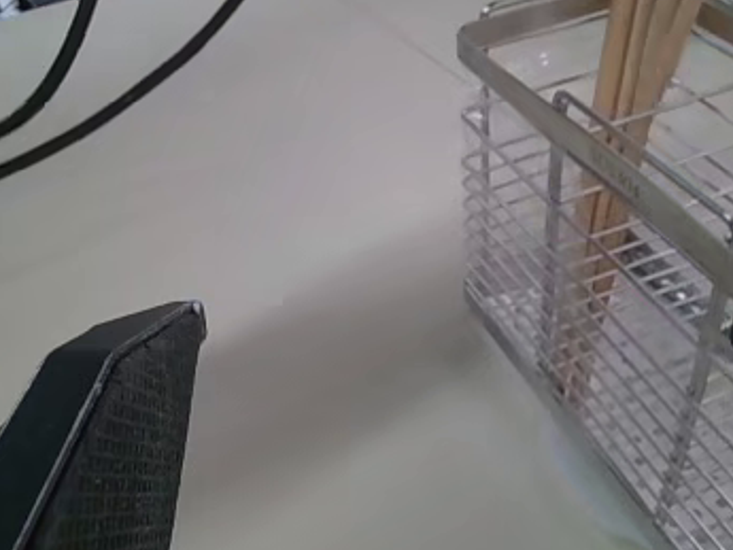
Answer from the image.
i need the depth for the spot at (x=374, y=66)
0.569 m.
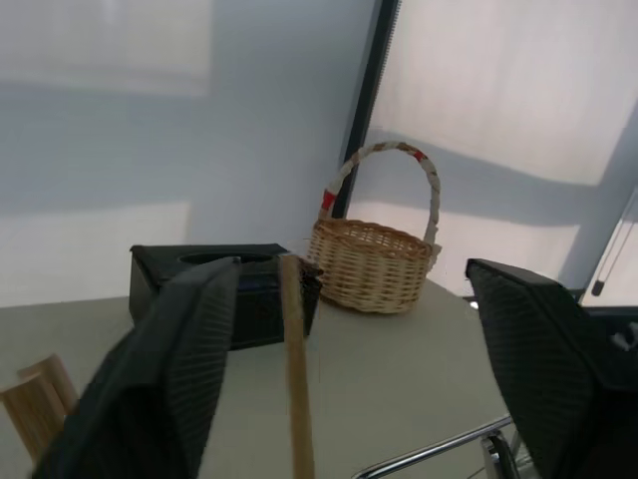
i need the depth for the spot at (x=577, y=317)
0.068 m.
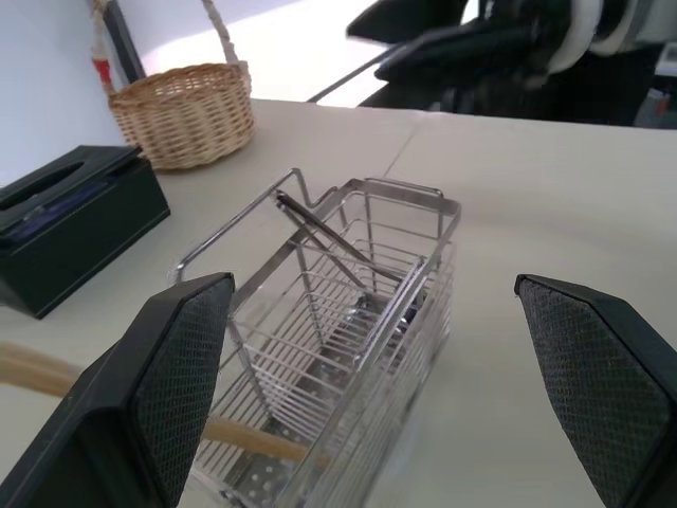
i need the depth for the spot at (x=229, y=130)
0.599 m.
